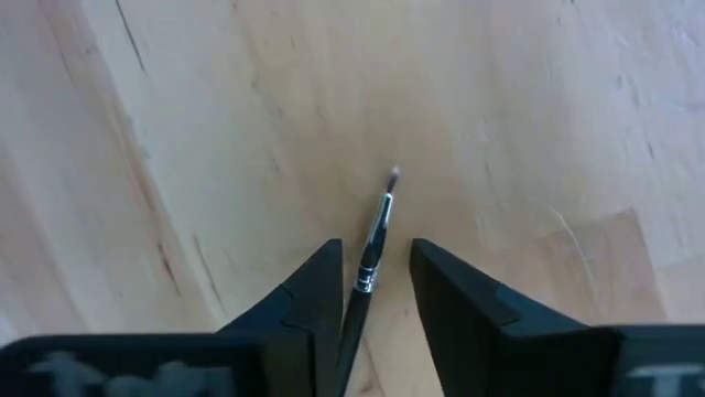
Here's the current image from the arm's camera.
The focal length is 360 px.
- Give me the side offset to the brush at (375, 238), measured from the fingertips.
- Left: 0.3 cm.
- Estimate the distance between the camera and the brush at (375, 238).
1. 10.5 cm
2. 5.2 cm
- 1
